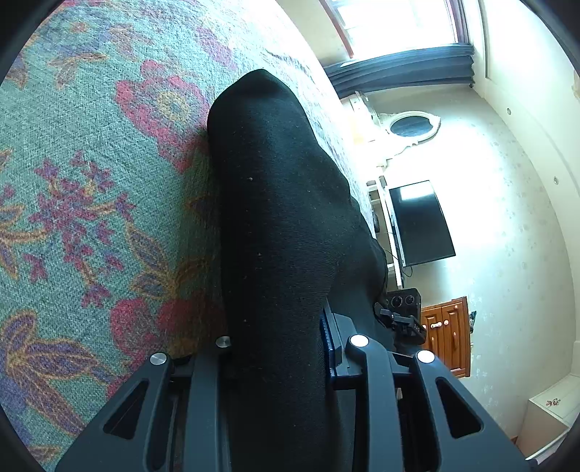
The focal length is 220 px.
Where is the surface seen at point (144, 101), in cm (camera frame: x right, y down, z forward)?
(-6.2, -5.9, 6.4)

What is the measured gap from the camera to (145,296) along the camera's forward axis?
60 mm

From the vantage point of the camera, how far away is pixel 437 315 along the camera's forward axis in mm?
1272

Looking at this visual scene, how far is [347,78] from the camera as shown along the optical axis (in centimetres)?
231.0

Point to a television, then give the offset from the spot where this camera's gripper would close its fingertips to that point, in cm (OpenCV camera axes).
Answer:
(421,222), offset (118.2, -21.0, 164.5)

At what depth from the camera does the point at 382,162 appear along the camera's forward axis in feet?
7.568

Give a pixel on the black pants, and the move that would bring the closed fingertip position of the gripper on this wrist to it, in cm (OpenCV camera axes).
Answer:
(282, 224), offset (-0.3, -4.1, -4.8)

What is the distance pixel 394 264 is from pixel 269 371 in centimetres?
187.0

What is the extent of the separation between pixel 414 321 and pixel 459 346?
1.430 m

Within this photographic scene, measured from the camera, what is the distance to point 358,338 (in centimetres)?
8.0

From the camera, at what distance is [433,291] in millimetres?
1673

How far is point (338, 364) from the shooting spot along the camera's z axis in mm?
71

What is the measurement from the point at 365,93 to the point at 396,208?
6.187ft

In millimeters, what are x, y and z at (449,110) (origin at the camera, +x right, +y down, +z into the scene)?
(2203, -1821, 2089)

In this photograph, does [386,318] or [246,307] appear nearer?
[246,307]

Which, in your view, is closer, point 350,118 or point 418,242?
point 418,242

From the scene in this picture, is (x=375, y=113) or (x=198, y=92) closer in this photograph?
(x=198, y=92)

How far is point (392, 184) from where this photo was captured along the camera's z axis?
89.07 inches

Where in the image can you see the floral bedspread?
(90, 188)
